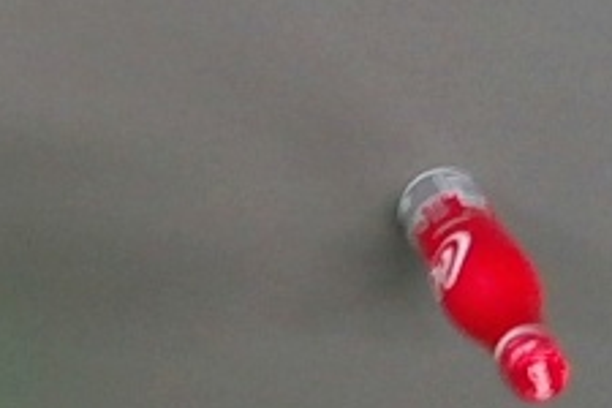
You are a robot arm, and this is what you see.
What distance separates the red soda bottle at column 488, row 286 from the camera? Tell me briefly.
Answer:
Depth: 50.2 centimeters.
